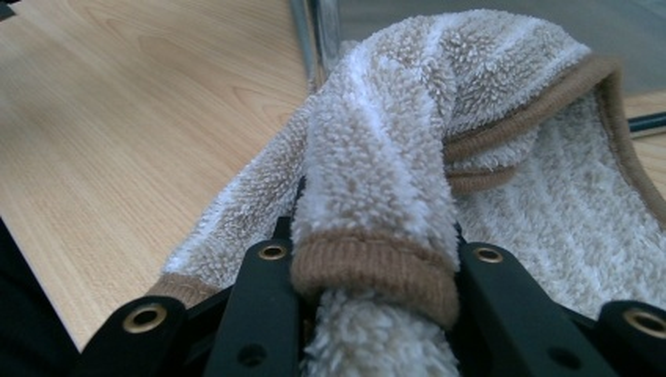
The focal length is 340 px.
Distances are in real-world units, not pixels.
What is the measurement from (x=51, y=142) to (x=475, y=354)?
0.817ft

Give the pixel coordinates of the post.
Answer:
(318,30)

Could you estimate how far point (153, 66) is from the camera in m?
0.250

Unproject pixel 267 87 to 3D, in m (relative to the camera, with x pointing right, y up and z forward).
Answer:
(-0.042, 0.066, 0.222)

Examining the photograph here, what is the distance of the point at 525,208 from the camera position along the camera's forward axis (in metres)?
0.134

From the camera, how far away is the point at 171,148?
0.192 metres

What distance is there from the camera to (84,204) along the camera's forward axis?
171 millimetres

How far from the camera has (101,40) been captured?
0.935 feet

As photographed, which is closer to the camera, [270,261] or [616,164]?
[270,261]

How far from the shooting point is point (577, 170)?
0.468 ft

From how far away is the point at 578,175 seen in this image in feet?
0.463

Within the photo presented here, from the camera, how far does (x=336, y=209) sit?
0.075 m

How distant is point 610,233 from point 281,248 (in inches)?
4.52

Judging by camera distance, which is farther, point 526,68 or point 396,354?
point 526,68

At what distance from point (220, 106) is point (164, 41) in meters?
0.111

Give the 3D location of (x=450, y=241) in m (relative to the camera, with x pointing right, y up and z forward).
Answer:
(0.025, -0.011, 0.073)

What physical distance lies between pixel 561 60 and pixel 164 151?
19.2 cm

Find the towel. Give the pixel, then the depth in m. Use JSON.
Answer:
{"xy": [377, 236], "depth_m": 0.069}
